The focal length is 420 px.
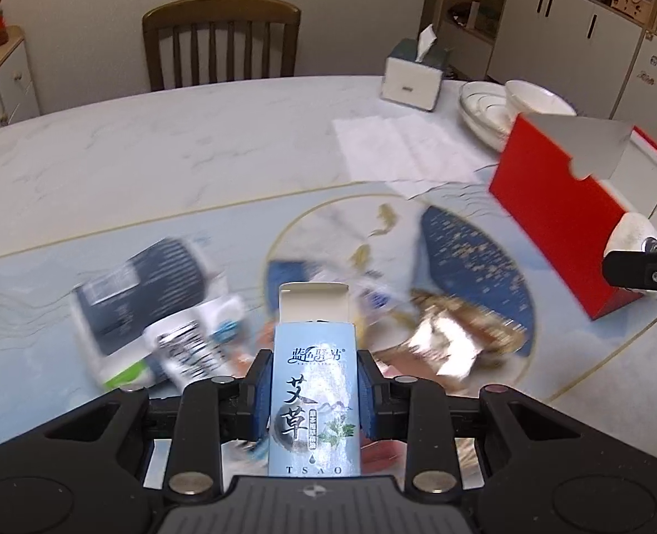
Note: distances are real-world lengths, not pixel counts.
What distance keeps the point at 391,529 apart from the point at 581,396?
32.8 cm

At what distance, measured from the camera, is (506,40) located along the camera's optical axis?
221.9cm

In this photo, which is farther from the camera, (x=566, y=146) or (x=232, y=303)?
(x=566, y=146)

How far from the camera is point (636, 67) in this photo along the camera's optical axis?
1.467 metres

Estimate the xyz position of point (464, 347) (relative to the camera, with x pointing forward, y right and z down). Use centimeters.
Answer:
(26.8, 9.2, 5.5)

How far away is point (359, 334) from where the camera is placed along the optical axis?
0.274 m

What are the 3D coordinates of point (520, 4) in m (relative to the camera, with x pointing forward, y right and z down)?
(2.003, 1.208, -1.614)

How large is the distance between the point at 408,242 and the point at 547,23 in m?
2.366

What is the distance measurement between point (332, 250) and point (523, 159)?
0.234 metres

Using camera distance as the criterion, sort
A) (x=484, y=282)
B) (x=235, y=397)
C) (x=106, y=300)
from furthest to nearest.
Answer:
1. (x=484, y=282)
2. (x=106, y=300)
3. (x=235, y=397)

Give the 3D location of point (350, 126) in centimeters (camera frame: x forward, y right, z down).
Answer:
(53.5, 3.0, -18.7)

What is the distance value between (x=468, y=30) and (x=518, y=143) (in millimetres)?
2735

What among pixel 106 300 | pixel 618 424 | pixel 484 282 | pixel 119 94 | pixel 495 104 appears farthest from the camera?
pixel 119 94

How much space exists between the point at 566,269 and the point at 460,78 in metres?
2.843

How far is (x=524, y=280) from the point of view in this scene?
38.1 centimetres

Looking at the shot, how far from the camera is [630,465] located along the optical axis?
55 millimetres

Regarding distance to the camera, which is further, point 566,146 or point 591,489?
point 566,146

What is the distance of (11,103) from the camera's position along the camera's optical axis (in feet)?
2.417

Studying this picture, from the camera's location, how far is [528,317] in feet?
1.143

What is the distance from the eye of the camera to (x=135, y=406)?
0.279 feet

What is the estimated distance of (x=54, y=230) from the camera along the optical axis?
1.158 feet

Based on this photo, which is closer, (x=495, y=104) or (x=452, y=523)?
(x=452, y=523)

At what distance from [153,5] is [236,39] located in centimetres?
27.6
